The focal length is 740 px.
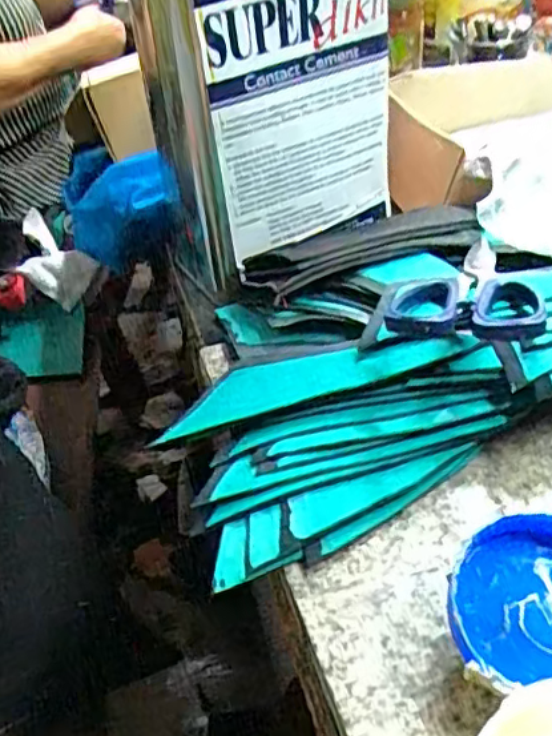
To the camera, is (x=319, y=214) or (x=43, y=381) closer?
(x=319, y=214)

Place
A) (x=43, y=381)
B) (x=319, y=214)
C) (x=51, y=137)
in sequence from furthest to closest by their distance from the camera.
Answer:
1. (x=51, y=137)
2. (x=43, y=381)
3. (x=319, y=214)

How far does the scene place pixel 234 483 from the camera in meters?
0.39

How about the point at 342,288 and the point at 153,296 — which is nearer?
the point at 342,288

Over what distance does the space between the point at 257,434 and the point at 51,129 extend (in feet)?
3.18

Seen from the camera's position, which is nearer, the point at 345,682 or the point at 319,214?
the point at 345,682

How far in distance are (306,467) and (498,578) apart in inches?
4.42

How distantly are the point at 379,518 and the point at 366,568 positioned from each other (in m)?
0.03

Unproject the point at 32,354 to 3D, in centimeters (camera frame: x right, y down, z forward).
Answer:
(-32.4, -1.8, 99.4)

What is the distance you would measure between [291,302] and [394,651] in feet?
0.78

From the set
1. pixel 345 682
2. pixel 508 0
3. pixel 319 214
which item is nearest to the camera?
pixel 345 682

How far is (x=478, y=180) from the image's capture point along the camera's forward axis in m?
0.56

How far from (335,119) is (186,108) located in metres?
0.10

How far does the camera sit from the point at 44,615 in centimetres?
53.5

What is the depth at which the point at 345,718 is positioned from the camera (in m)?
0.30

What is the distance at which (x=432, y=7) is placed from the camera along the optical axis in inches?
37.94

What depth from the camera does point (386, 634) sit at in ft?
1.07

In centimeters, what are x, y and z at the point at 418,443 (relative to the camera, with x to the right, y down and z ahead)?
(7.4, 4.0, 38.7)

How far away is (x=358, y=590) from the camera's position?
34.5 cm

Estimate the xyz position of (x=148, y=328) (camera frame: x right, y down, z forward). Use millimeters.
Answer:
(-322, -101, 1879)

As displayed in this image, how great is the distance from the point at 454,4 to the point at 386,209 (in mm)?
554

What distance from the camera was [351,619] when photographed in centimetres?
33.3

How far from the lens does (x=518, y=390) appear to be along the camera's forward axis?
383mm
